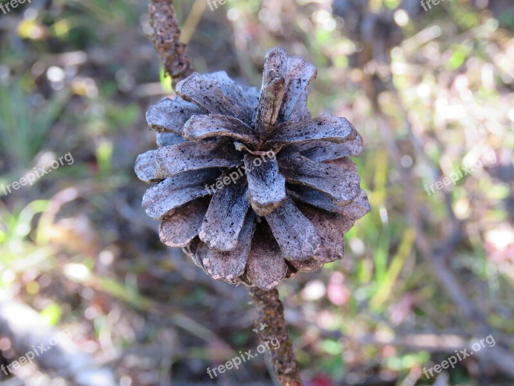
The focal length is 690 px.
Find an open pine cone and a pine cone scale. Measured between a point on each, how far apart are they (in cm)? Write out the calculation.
Open pine cone: pixel (253, 175), depth ~ 14.1 cm
Pine cone scale: pixel (194, 157), depth ~ 14.4 cm
Offset across the image ~ 1.3 cm
Depth offset = 14.4 - 14.1 = 0.3 cm
Distance = sqrt(offset across the image**2 + depth offset**2) = sqrt(1.3**2 + 0.3**2) = 1.3 cm
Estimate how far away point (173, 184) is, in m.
0.15
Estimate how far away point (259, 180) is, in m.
0.14
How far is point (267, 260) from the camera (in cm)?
14.1
